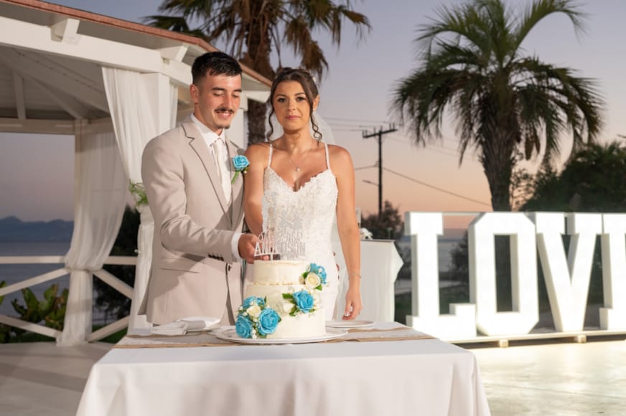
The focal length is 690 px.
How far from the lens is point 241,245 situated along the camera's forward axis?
243 cm

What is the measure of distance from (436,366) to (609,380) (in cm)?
553

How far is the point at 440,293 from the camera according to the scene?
73.5 ft

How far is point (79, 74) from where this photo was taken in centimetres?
825

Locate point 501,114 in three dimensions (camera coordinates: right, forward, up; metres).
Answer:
(3.73, 13.62, 1.86)

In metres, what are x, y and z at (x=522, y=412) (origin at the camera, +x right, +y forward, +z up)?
(1.65, 5.43, -1.62)

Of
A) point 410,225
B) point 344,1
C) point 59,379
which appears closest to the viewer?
point 59,379

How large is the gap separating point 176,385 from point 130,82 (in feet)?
19.4

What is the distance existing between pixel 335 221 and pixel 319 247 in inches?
160

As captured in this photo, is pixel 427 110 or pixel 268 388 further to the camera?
pixel 427 110

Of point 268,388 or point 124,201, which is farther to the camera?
point 124,201

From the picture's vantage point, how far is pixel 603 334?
9.74m

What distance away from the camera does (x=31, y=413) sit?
19.2 ft

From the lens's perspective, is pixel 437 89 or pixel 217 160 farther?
pixel 437 89

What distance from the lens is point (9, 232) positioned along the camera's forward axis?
33.0 m

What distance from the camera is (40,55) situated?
8.09 meters

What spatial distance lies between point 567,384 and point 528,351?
7.23ft

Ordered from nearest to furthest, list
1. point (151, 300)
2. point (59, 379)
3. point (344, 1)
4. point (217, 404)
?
point (217, 404) → point (151, 300) → point (59, 379) → point (344, 1)

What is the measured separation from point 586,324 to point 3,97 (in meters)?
9.80

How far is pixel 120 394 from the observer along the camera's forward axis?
188 centimetres

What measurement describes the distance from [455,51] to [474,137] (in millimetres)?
1830

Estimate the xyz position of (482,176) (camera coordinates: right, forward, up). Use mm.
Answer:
(5266, 21406, 973)

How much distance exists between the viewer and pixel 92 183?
999 centimetres
